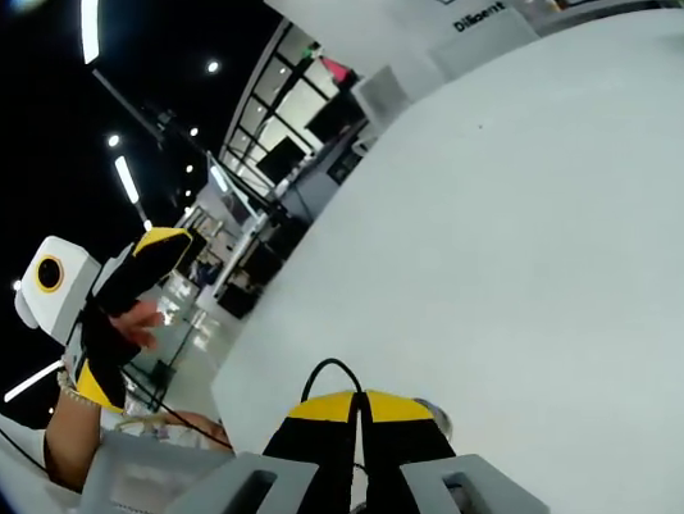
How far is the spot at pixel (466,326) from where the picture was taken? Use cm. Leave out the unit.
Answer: 17.4
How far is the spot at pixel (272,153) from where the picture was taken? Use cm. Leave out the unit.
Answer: 263.0
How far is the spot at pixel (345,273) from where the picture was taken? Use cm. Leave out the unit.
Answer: 37.8
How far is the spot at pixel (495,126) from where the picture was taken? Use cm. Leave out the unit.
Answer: 33.2
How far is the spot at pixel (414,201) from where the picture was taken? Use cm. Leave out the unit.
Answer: 36.7
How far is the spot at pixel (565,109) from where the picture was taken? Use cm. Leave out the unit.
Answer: 21.7
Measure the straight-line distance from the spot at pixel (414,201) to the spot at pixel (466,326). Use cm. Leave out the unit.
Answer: 23.2
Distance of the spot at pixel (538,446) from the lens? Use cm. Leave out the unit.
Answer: 8.2
